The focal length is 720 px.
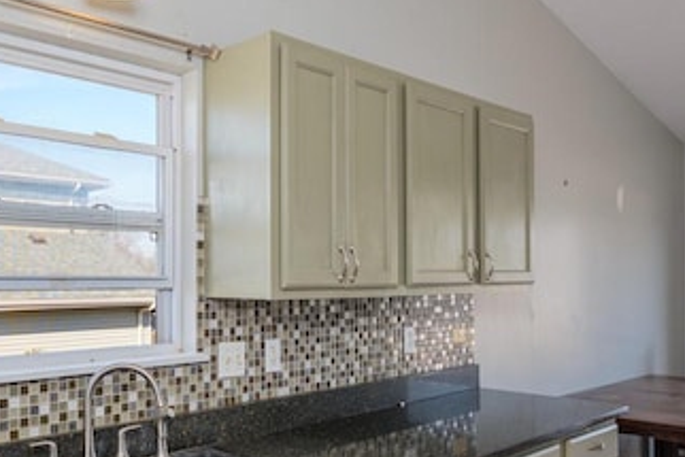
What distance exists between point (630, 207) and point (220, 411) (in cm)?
346

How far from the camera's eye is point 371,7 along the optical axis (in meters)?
2.91

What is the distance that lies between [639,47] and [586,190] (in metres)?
0.81

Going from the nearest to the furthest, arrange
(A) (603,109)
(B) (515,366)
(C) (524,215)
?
(C) (524,215) → (B) (515,366) → (A) (603,109)

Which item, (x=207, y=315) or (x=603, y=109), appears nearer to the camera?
(x=207, y=315)

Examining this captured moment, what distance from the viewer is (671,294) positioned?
5.32m

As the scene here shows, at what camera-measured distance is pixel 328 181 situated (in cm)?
211

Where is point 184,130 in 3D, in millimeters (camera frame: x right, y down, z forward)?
(-491, -301, 2182)

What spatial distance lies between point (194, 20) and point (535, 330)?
2.41 metres

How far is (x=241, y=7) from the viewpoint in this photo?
92.8 inches

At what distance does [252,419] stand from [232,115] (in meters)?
0.94

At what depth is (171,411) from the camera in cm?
202

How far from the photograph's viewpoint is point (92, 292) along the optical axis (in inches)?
78.0

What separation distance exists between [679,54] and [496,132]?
2030 mm

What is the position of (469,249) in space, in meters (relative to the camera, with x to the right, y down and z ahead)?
(0.43, 0.08, 2.68)

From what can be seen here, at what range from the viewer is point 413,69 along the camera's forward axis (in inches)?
122

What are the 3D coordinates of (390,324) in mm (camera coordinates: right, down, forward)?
(171, 372, 2834)

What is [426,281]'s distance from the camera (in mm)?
2455

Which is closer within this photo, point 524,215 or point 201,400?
point 201,400

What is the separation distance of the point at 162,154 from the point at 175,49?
31 cm

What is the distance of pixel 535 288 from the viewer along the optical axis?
150 inches

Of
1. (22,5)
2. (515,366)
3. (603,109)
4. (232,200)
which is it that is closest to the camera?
(22,5)
